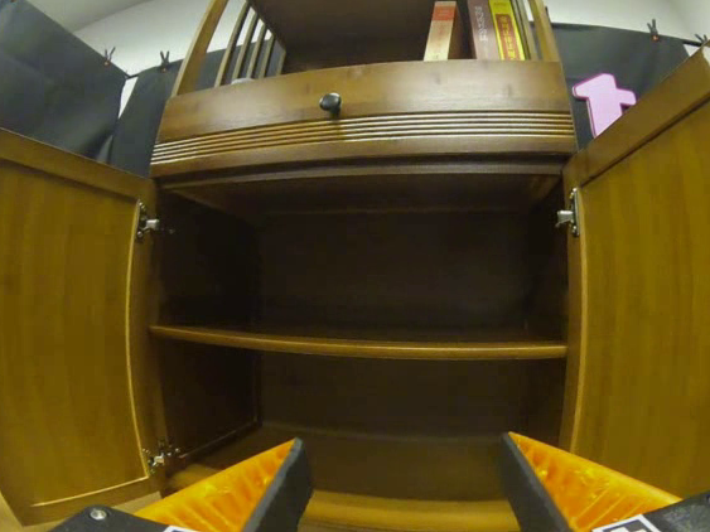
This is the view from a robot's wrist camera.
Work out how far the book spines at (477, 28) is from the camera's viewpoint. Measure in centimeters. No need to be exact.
56 cm

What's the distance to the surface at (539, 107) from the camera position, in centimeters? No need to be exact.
39 cm

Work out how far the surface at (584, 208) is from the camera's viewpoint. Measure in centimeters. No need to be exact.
34 cm

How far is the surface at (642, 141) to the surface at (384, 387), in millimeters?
667 mm

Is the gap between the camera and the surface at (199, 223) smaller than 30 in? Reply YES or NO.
YES

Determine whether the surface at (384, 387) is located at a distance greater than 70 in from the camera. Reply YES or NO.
NO

